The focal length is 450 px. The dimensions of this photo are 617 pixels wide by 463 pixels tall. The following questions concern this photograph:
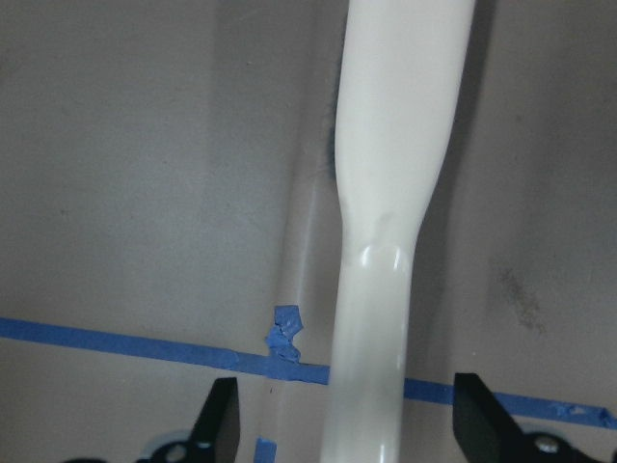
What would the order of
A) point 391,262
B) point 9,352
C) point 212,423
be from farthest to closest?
point 9,352, point 391,262, point 212,423

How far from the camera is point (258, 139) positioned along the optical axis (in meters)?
0.20

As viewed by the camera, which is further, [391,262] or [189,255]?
[189,255]

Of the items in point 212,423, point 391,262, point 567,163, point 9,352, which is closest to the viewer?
point 212,423

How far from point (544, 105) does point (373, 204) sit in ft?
0.33

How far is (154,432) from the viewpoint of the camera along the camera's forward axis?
0.715ft

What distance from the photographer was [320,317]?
8.09 inches

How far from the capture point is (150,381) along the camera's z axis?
0.702ft

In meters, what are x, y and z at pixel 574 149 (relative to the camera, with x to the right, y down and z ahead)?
(0.112, -0.035, 0.190)

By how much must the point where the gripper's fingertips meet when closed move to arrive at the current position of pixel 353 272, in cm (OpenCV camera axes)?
(0.2, -4.5, -1.9)

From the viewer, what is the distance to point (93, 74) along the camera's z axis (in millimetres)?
194

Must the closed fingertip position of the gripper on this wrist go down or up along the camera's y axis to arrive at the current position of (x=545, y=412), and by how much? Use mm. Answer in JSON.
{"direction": "down", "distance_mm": 27}

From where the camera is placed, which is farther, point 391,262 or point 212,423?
point 391,262

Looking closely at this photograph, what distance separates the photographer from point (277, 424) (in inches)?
8.43

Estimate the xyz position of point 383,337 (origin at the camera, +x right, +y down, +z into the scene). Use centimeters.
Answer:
(2.3, 3.3, 14.1)

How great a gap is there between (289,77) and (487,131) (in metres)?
0.09

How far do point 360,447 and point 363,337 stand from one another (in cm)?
3.3

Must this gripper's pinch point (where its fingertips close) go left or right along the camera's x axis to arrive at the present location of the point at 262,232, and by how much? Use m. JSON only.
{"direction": "left", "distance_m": 0.033}

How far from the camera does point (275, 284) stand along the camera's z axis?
0.669 feet

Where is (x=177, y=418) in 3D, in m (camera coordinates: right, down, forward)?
(-0.064, 0.090, 0.216)

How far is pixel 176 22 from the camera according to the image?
189 millimetres

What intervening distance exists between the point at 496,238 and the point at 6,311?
22.9 centimetres

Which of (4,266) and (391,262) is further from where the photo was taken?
(4,266)

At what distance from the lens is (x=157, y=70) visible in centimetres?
19.2

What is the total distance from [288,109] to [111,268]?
4.28 inches

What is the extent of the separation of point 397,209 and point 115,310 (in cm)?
14.4

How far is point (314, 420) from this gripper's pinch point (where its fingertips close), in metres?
0.06
